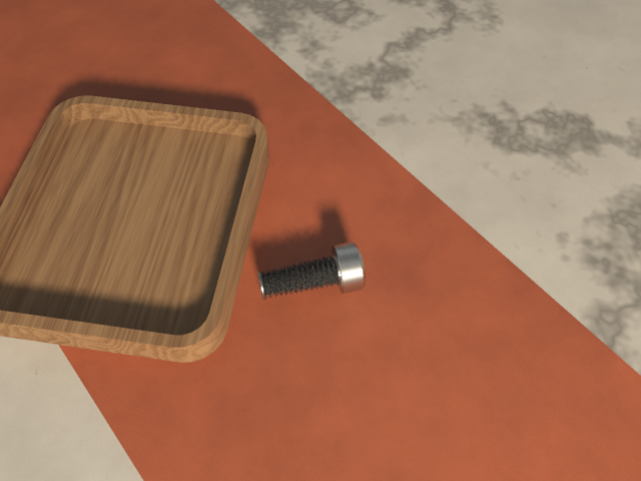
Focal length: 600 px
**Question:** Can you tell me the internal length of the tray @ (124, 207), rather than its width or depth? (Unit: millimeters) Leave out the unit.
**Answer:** 167

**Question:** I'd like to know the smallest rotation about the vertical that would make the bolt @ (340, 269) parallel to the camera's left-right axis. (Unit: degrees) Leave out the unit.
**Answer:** 13

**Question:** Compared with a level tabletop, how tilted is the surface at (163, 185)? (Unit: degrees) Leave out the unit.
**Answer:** 0

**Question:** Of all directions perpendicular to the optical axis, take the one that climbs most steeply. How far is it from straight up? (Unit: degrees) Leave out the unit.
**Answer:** 58

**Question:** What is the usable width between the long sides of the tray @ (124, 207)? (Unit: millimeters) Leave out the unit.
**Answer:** 145

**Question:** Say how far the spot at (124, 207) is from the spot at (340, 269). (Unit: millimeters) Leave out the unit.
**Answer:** 157

